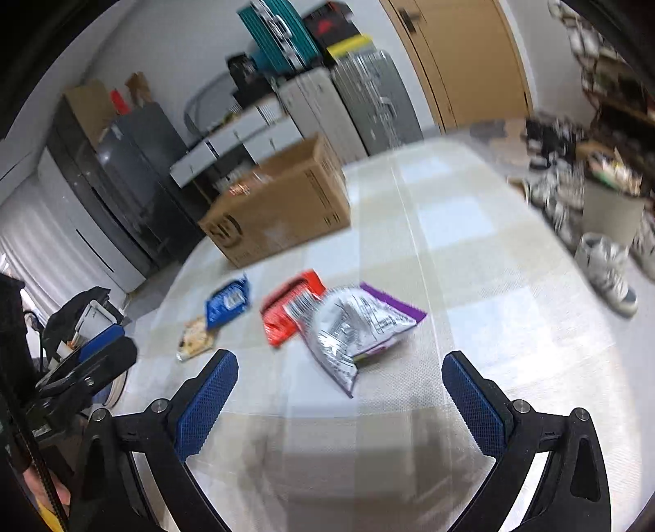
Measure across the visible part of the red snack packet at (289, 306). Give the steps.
Physical size ≈ 8.0 cm
Opposite edges: (264, 327), (321, 283)
Size in the image = √((321 - 264)² + (327 - 283)²) = 72 px
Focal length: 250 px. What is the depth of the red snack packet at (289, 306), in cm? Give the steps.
Depth = focal length · physical size / size in the image = 250 · 8.0 / 72 = 27.8 cm
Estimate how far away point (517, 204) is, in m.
0.234
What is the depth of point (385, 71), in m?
1.075
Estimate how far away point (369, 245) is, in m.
0.309
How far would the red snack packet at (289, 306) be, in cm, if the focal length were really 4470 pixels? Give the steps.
Depth = focal length · physical size / size in the image = 4470 · 8.0 / 72 = 496.7 cm
